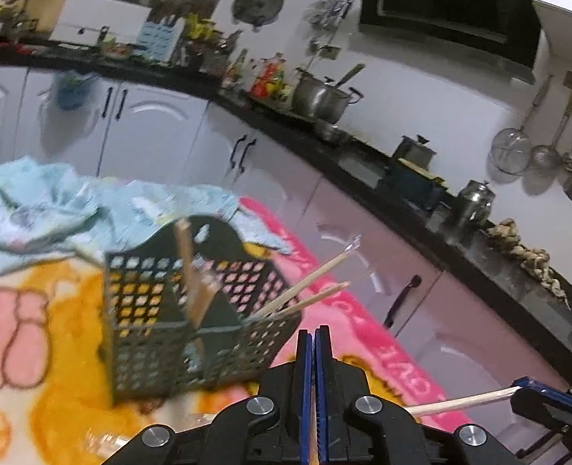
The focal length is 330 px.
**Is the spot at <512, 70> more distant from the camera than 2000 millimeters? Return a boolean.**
false

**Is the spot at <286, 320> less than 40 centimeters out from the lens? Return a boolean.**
true

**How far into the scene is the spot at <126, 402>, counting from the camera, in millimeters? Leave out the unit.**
252

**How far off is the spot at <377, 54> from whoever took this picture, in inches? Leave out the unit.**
54.5

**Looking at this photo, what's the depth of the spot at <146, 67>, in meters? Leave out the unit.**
1.285

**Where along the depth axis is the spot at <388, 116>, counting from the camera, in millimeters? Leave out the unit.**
1324

